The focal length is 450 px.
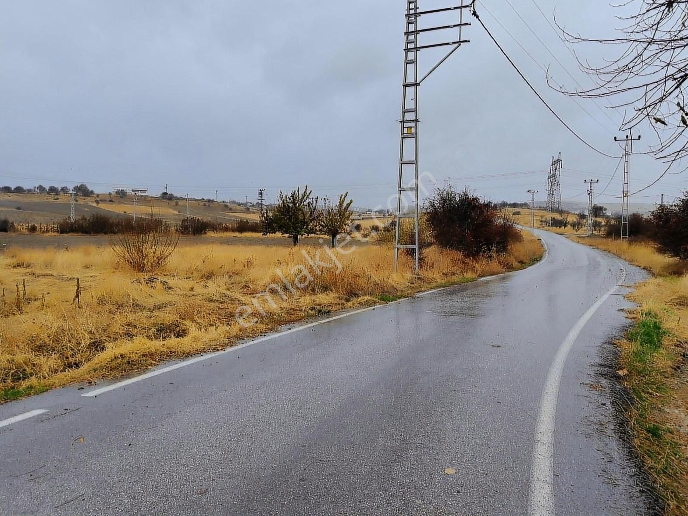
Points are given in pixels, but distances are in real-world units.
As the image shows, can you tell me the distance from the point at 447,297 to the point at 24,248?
73.7 feet

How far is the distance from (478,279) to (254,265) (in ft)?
27.8

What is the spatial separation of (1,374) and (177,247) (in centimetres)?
1871

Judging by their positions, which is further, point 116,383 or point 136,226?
point 136,226

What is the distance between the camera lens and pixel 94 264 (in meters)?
17.1

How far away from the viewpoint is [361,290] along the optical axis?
40.0 ft

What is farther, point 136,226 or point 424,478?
point 136,226

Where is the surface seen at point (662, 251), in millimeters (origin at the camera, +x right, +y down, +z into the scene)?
(15580, -298, 21958)

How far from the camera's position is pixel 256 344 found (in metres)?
6.86

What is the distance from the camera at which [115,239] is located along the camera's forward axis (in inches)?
1025

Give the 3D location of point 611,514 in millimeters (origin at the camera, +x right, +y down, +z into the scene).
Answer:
(1636, 1569, 2752)

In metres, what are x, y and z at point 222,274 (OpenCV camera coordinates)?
(-4.02, 0.55, 14.84)

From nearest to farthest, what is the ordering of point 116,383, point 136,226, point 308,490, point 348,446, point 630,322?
1. point 308,490
2. point 348,446
3. point 116,383
4. point 630,322
5. point 136,226

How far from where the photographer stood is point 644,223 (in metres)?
45.6

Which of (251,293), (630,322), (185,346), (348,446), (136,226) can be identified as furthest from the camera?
(136,226)

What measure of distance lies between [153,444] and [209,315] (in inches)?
194

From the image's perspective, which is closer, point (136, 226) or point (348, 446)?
point (348, 446)

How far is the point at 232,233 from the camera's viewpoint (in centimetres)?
5256

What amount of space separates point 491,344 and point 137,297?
7329mm

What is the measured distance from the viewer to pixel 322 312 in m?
9.60

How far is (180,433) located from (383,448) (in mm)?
1719

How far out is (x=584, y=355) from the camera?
6488mm

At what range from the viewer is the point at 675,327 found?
826 centimetres
